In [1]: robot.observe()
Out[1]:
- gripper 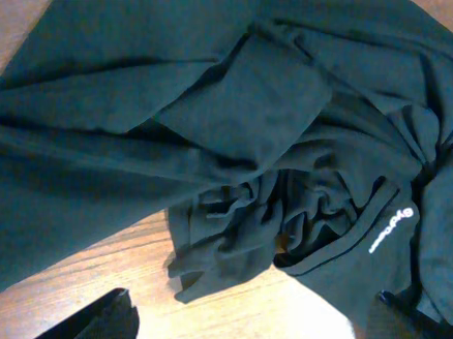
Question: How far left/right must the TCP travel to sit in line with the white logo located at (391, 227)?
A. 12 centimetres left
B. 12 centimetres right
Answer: B

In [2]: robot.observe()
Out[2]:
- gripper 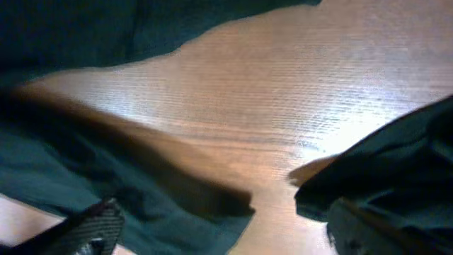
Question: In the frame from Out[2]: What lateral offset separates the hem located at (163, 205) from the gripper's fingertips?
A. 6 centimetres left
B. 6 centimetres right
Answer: A

